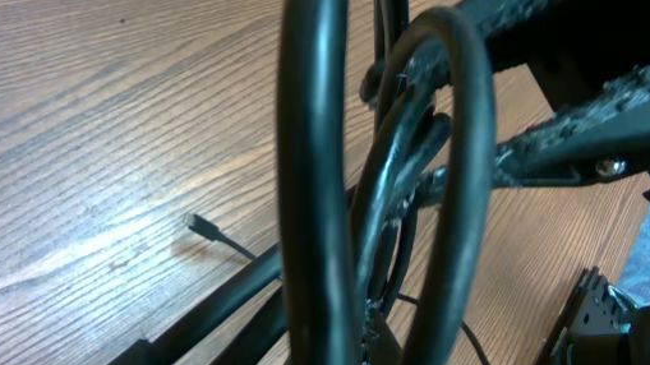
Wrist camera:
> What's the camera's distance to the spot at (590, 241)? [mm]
573 millimeters.
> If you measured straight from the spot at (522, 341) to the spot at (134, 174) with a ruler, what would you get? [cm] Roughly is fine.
Around 43 centimeters.
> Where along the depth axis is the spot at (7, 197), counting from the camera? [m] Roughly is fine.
About 0.30 meters.
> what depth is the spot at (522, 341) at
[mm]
I'd estimate 451 millimeters.
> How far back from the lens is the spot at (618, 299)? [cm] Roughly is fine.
51 centimeters.
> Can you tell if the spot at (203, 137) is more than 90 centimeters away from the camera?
no
